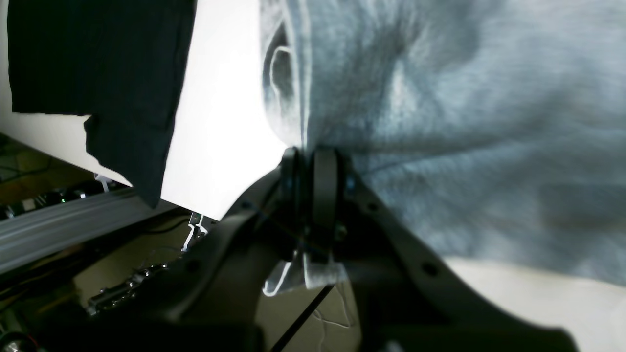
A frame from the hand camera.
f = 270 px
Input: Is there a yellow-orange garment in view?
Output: no
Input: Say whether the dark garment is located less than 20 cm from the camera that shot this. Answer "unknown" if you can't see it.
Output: no
